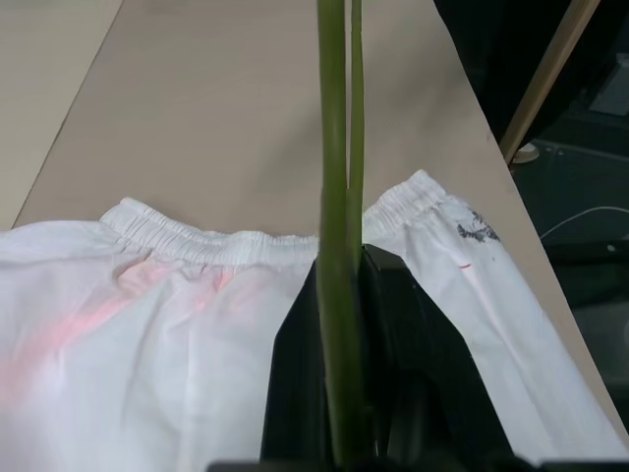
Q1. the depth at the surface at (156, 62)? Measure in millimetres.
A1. 389 millimetres

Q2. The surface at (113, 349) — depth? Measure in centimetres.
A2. 20.6 centimetres

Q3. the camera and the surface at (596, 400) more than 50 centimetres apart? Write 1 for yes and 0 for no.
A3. 0

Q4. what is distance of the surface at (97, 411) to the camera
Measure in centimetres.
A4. 19.4 centimetres

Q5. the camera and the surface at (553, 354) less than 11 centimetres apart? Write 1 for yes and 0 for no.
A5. 0

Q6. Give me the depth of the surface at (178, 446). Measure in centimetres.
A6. 18.8 centimetres

